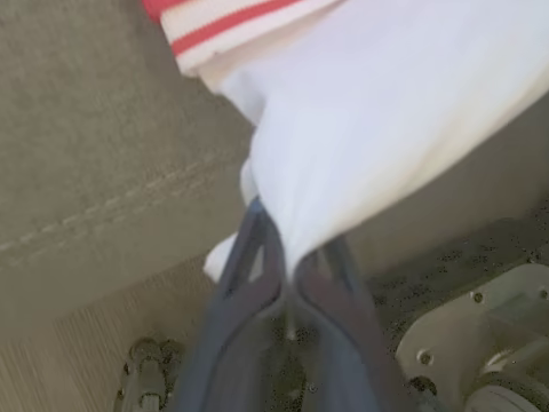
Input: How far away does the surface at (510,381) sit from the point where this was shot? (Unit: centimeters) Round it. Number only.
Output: 34
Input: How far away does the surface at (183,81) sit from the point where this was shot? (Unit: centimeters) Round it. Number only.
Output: 16
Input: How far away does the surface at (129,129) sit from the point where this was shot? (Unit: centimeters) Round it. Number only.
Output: 16
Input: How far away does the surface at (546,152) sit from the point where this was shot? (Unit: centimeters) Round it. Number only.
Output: 61
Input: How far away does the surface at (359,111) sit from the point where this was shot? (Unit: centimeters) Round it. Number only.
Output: 10
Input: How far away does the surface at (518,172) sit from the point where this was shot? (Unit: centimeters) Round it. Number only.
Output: 61
